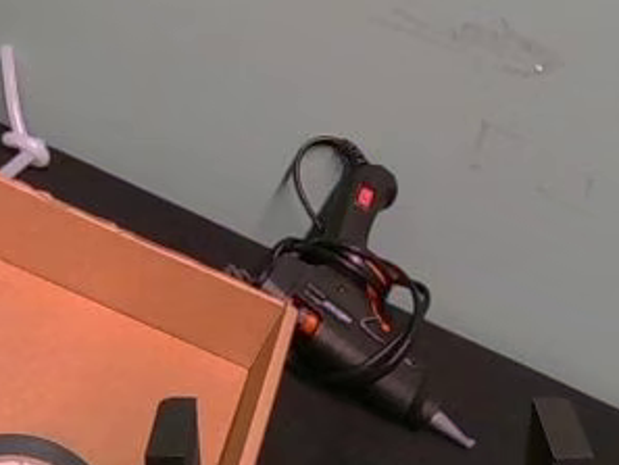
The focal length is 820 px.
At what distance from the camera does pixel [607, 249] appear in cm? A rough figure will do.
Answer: 43 cm
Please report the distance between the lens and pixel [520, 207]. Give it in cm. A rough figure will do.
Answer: 43 cm
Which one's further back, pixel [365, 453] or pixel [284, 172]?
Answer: Pixel [284, 172]
